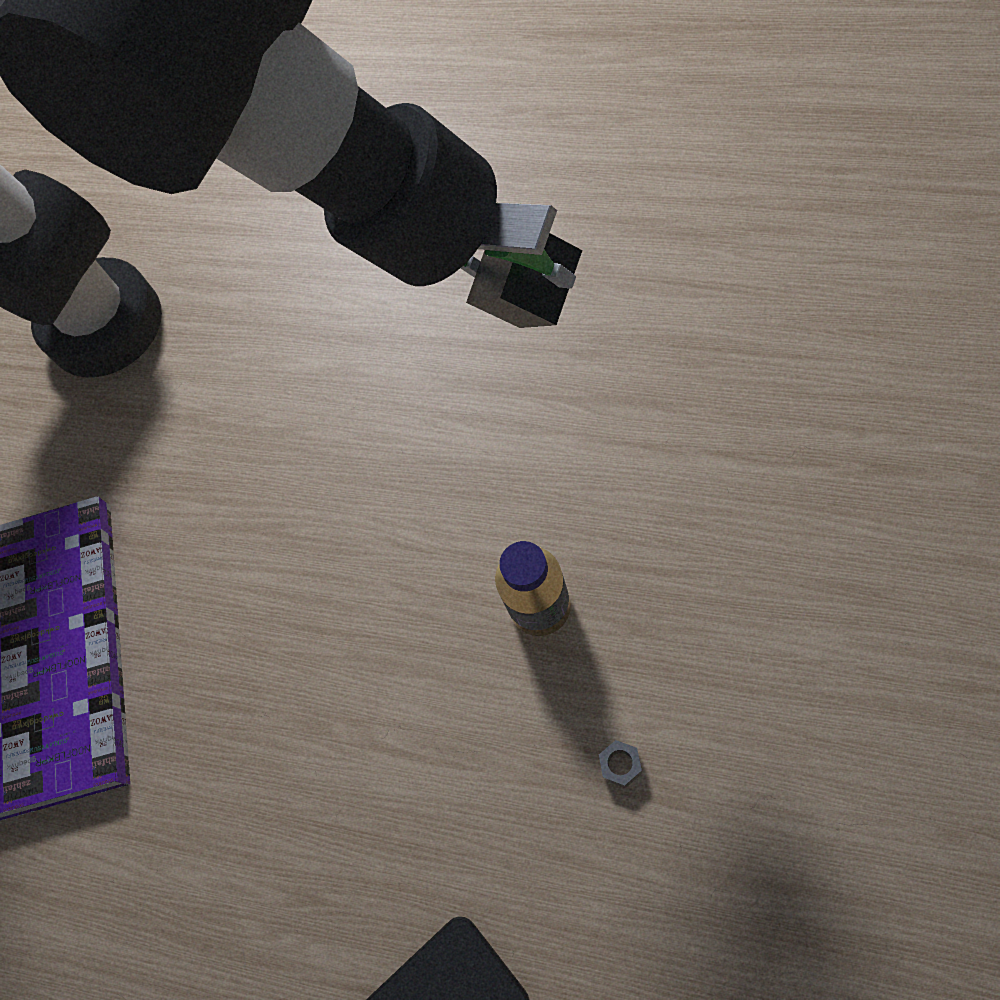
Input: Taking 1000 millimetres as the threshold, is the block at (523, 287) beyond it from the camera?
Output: No
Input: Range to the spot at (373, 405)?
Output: About 814 millimetres from the camera.
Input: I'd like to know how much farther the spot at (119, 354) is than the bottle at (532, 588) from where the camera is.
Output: Roughly 207 millimetres.
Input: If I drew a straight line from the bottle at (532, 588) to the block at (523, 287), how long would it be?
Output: They're about 211 millimetres apart.
